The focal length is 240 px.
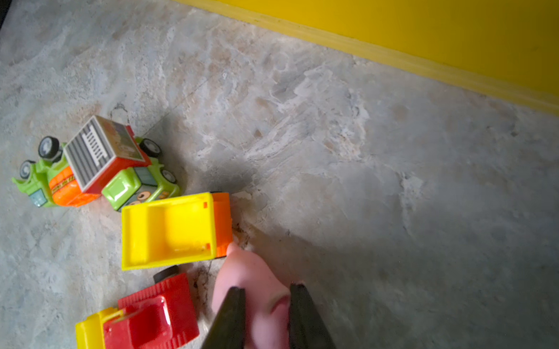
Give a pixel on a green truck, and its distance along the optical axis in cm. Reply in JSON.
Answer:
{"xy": [99, 157], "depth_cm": 10.9}

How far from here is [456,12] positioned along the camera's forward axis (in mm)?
101

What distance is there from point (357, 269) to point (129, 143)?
12.7 cm

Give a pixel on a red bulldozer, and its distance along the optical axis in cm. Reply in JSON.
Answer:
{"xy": [144, 323], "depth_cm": 10.1}

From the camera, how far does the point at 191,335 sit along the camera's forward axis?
11.4 cm

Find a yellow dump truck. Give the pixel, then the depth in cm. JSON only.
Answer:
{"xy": [173, 231], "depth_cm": 10.7}

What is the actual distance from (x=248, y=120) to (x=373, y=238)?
0.08 metres

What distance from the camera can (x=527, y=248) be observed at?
0.317 ft

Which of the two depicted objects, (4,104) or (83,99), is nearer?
(83,99)

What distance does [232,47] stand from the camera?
13.6 cm

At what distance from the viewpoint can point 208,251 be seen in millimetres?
102

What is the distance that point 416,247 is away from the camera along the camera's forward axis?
4.13 inches

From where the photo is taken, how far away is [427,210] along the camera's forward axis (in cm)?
10.5

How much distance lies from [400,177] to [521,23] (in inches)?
2.70

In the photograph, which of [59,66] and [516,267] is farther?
[59,66]

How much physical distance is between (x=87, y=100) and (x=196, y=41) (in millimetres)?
95

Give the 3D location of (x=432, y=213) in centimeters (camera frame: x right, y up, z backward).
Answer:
(6.2, -1.5, -10.4)

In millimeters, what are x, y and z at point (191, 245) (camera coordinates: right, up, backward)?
(-39, -29, -105)

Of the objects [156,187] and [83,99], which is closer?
[156,187]

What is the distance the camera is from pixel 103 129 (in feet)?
0.37
